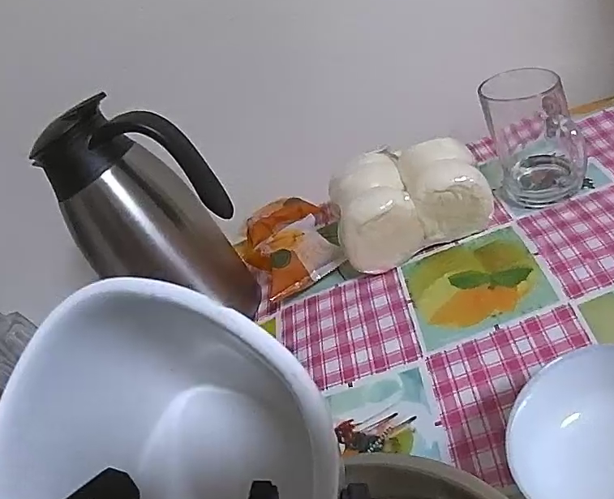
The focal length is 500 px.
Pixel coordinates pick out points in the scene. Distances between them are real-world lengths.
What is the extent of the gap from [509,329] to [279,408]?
25.9 centimetres

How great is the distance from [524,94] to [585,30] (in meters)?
0.223

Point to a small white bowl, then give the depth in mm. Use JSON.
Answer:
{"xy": [609, 443], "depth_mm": 232}

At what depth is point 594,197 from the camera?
0.420 m

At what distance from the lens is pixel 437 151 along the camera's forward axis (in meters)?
0.456

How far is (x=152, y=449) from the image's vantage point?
159 mm

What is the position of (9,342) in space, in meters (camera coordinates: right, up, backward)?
(-0.417, -0.110, -0.602)

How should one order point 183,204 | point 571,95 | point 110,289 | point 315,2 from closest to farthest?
point 110,289 < point 183,204 < point 315,2 < point 571,95

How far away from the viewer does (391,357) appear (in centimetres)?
38.2

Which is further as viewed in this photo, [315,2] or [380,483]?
[315,2]

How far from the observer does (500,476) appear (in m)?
0.265

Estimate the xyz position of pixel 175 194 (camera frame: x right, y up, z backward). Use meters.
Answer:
(-0.121, 0.055, -0.456)

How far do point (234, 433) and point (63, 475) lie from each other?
0.061m

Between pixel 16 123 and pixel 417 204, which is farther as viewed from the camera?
pixel 16 123

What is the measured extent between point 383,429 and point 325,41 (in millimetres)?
429

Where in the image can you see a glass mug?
(532, 139)

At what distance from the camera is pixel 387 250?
17.75 inches

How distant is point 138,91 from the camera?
1.840ft

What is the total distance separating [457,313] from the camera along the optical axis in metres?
0.384
